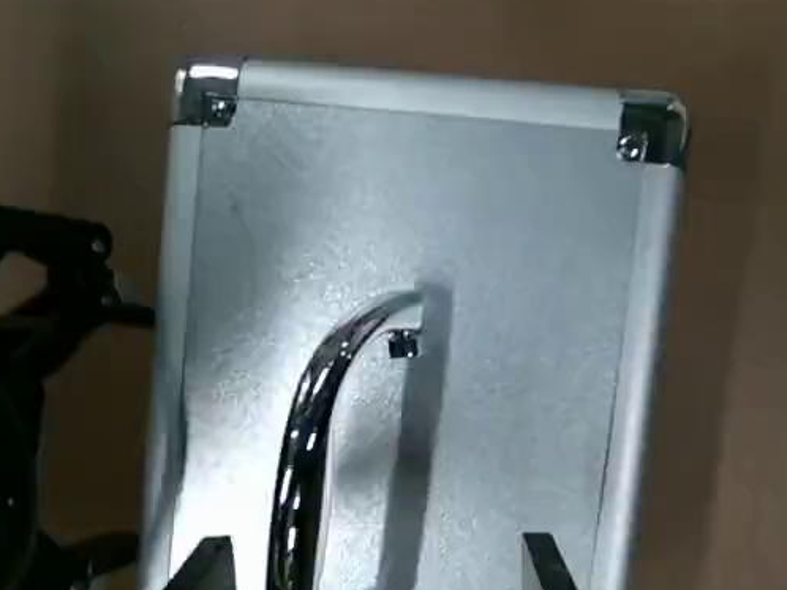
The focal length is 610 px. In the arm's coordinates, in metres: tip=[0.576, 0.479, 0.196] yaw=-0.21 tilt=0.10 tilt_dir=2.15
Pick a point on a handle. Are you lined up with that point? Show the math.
Handle: pixel (323, 475)
Spot straight below the gripper: (398, 500)
Gap right in the picture: about -0.018 m
Gap up in the picture: about 0.016 m
Picture right, in the arm's axes = (cos(yaw), sin(yaw)) = (cos(-0.21), sin(-0.21)) = (0.978, -0.208)
Picture up, in the arm's axes = (-sin(yaw), cos(yaw)) = (0.208, 0.978)
Move = gap right * picture right + gap up * picture up = -0.018 * (0.978, -0.208) + 0.016 * (0.208, 0.978) = (-0.014, 0.019) m
Target = tip + move = (0.576, 0.479) + (-0.014, 0.019) = (0.562, 0.498) m
Length of the move = sqrt((-0.014)^2 + 0.019^2) = 0.024 m
Lined up (within 0.02 m)? 0.024 >= 0.02, so no
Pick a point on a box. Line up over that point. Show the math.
Box: pixel (414, 269)
Spot straight below the gripper: (398, 500)
Gap right in the picture: about 0.005 m
Gap up in the picture: about 0.073 m
Picture right, in the arm's axes = (cos(yaw), sin(yaw)) = (cos(-0.21), sin(-0.21)) = (0.978, -0.208)
Picture up, in the arm's axes = (-sin(yaw), cos(yaw)) = (0.208, 0.978)
Move = gap right * picture right + gap up * picture up = 0.005 * (0.978, -0.208) + 0.073 * (0.208, 0.978) = (0.020, 0.070) m
Target = tip + move = (0.576, 0.479) + (0.020, 0.070) = (0.596, 0.549) m
Length of the move = sqrt(0.020^2 + 0.070^2) = 0.073 m
Lined up already (within 0.02 m)? 0.073 >= 0.02, so no
